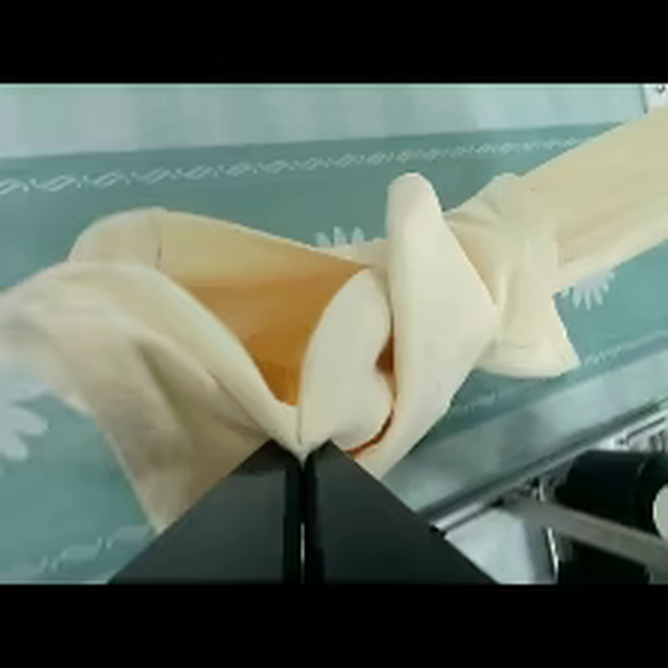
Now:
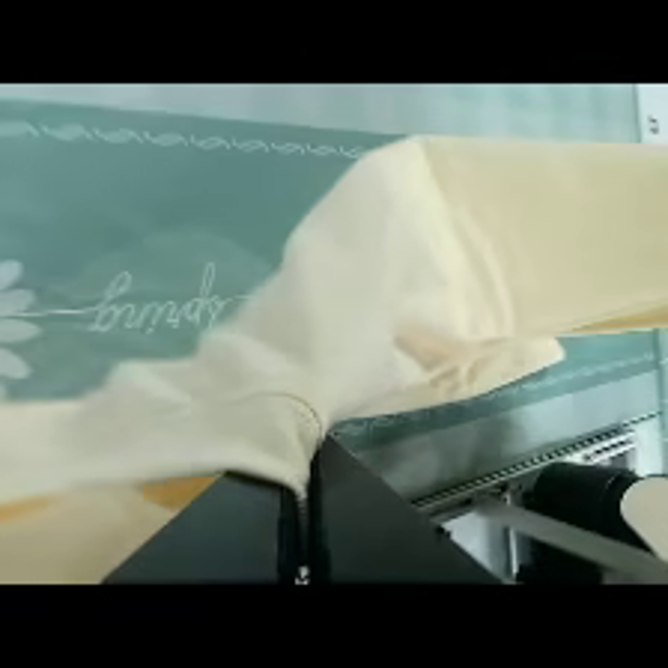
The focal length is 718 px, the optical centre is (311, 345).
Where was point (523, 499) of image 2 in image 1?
[556, 494]
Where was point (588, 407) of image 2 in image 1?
[619, 388]
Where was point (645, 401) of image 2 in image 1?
out of view
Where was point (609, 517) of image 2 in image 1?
[647, 503]
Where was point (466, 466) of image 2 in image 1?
[497, 463]
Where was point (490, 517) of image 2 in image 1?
[526, 512]
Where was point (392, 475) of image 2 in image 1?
[421, 481]
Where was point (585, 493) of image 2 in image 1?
[621, 480]
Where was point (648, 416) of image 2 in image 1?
out of view
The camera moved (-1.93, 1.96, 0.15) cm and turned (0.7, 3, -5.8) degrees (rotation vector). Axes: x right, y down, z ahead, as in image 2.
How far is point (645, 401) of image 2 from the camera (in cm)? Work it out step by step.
Same point in image 1: out of view, so can't triangulate
Depth by eye ≈ 83.1 cm
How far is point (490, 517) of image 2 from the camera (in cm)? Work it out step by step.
Same point in image 1: (526, 512)
Lens distortion: small
With the camera's turn undone = (526, 512) rotated by (-0.7, -3, 5.8) degrees = (468, 538)
Shift in x = 468 − 490 = -22 px
Pixels from centre = 468 − 311 = 157 px
Depth = (focal length × move right − pixels from centre × move ahead) / shift = (718 × (-1.93) − 157 × 0.15) / (-22) = (-1385.74 − 23.55) / (-22) = -1409.29 / (-22) = 64.1 cm
